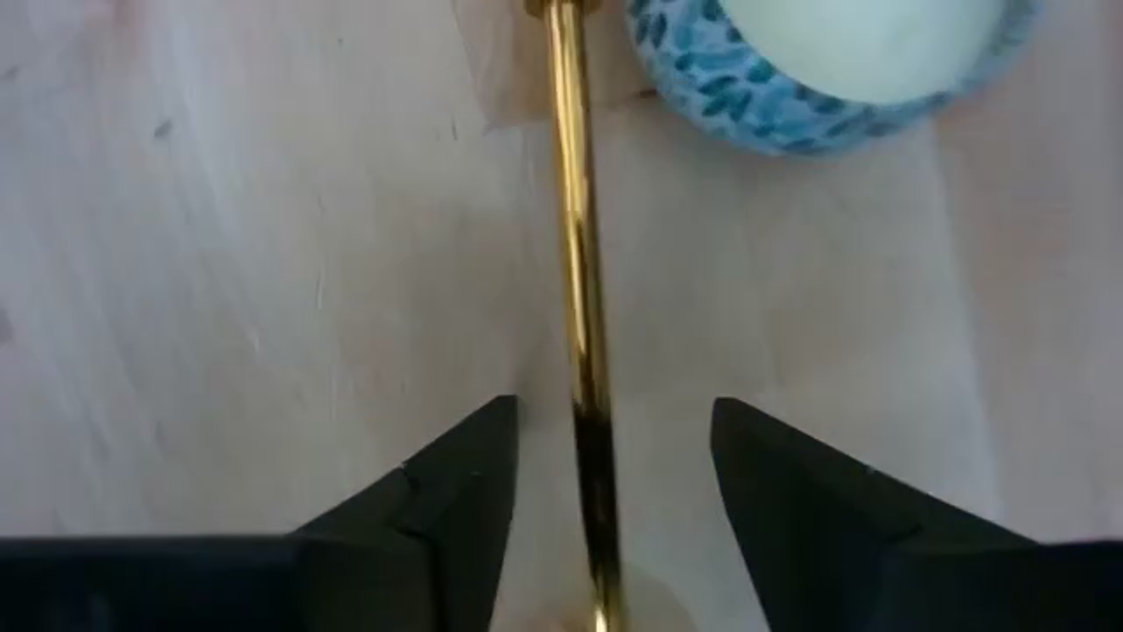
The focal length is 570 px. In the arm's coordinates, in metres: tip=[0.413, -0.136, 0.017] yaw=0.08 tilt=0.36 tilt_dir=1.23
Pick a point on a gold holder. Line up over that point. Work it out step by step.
Gold holder: pixel (583, 213)
Where the gripper would land: (612, 415)
Error right in the image ≈ -0.008 m
Error up in the image ≈ 0.038 m
Image right, in the arm's axes = (cos(yaw), sin(yaw)) = (cos(0.08), sin(0.08)) = (0.997, 0.080)
Image up, in the arm's axes = (-sin(yaw), cos(yaw)) = (-0.080, 0.997)
Move = error right × image right + error up × image up = -0.008 × (0.997, 0.080) + 0.038 × (-0.080, 0.997) = (-0.011, 0.037) m
Target = tip + move = (0.413, -0.136) + (-0.011, 0.037) = (0.402, -0.099) m
Distance to move = √((-0.011)² + 0.037²) = 0.039 m
Lined up before moving (within 0.02 m)? 0.039 ≥ 0.02, so no
